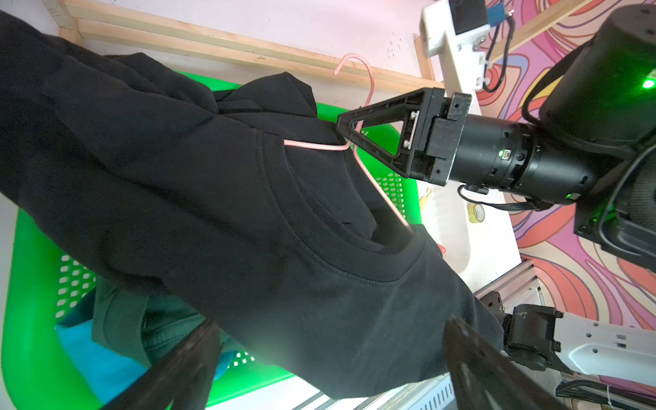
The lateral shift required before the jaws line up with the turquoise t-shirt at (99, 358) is 16 cm to the left.
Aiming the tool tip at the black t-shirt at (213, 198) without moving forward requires 8 cm to the left and 2 cm up.
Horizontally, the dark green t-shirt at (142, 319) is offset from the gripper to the left.
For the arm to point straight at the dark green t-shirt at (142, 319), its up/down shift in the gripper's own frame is 4 cm down.
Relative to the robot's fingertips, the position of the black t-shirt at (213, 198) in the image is higher.
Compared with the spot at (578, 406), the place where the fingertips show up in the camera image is higher.
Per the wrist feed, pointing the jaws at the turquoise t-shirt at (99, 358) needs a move down.
